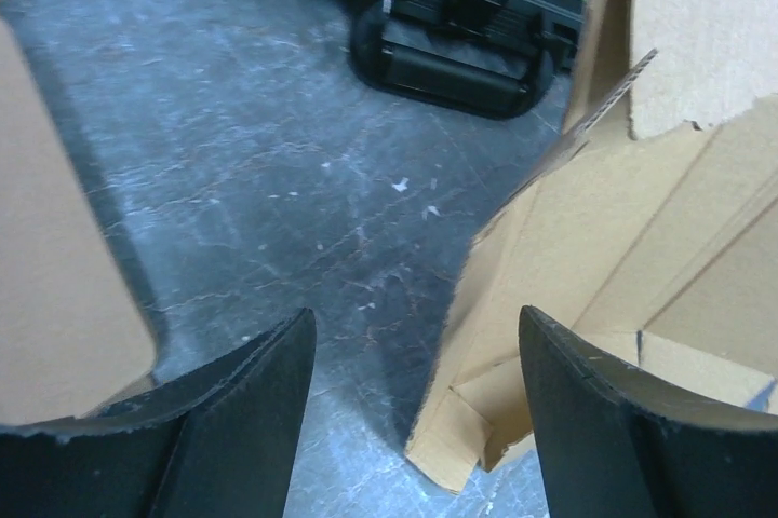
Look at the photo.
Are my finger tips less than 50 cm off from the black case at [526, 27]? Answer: Yes.
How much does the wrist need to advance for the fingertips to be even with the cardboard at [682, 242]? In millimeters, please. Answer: 68 mm.
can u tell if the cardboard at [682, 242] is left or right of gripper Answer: Right, no doubt.
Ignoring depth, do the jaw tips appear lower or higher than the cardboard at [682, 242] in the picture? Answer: The jaw tips are lower in the picture.
